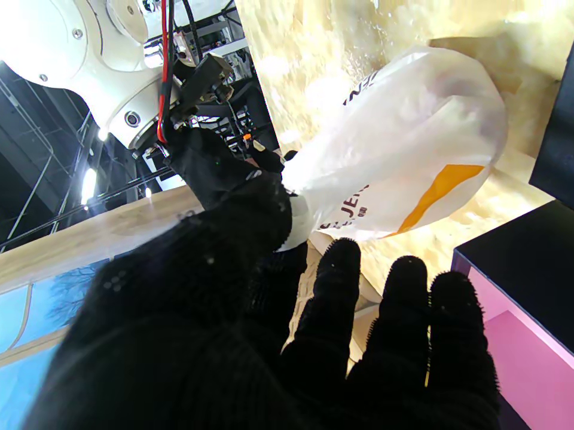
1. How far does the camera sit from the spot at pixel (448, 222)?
about 31.3 centimetres
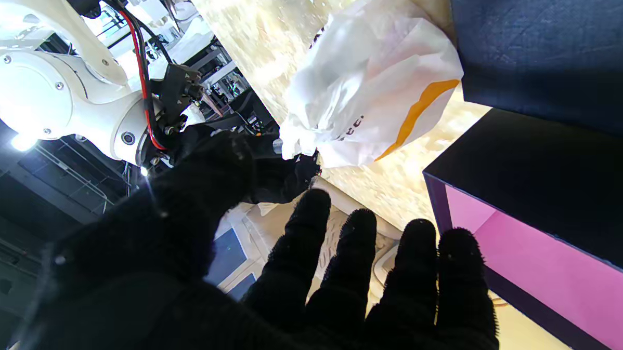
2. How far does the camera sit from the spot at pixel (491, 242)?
about 26.3 centimetres
